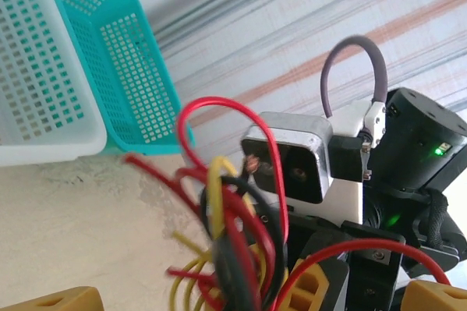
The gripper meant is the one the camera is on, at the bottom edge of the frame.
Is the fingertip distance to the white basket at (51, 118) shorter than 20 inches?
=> Yes
